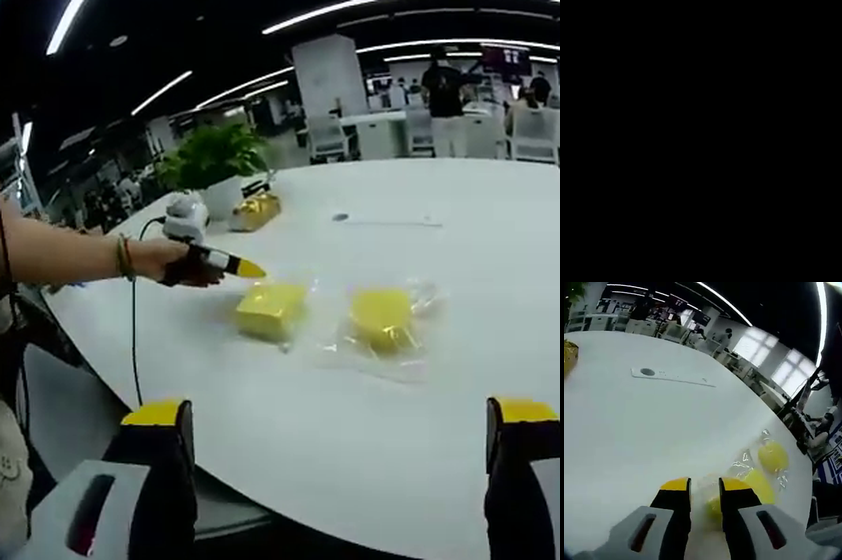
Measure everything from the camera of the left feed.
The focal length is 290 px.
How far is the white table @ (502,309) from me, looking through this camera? 30.0 cm
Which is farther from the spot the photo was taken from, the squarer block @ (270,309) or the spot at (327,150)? the spot at (327,150)
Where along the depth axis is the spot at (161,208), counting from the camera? 151.6 cm
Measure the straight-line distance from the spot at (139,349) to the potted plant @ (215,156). 61.4 cm
